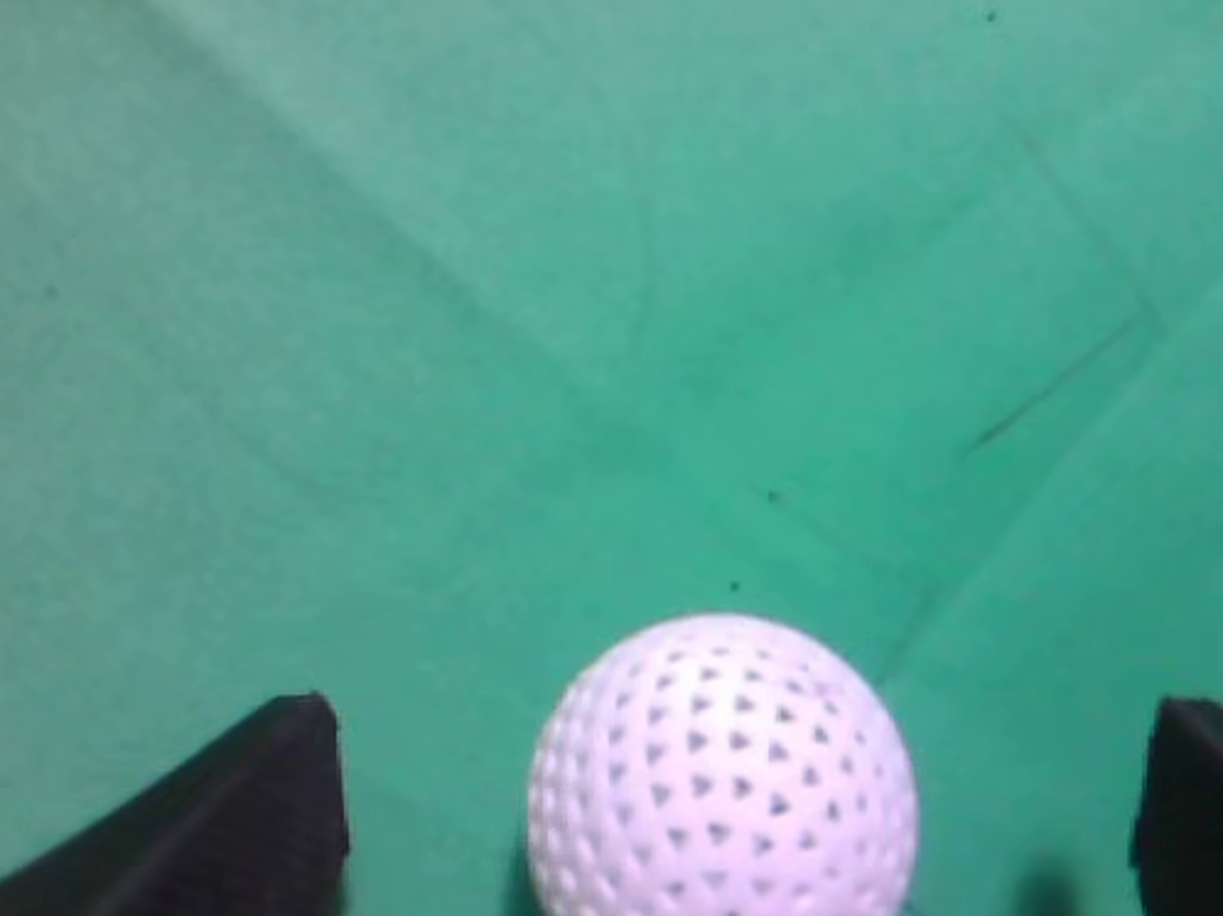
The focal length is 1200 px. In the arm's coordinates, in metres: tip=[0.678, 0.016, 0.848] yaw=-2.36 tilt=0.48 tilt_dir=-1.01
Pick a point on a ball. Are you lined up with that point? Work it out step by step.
Ball: pixel (725, 809)
Where the gripper would land: (751, 790)
Error right in the image ≈ -0.004 m
Error up in the image ≈ 0.001 m
Image right, in the arm's axes = (cos(yaw), sin(yaw)) = (cos(-2.36), sin(-2.36)) = (-0.710, -0.704)
Image up, in the arm's axes = (-sin(yaw), cos(yaw)) = (0.704, -0.710)
Move = error right · image right + error up · image up = -0.004 · (-0.710, -0.704) + 0.001 · (0.704, -0.710) = (0.004, 0.002) m
Goal = tip + move = (0.678, 0.016) + (0.004, 0.002) = (0.682, 0.018) m
Distance to move = √(0.004² + 0.002²) = 0.004 m
Lined up (within 0.02 m)? 0.004 < 0.02, so yes
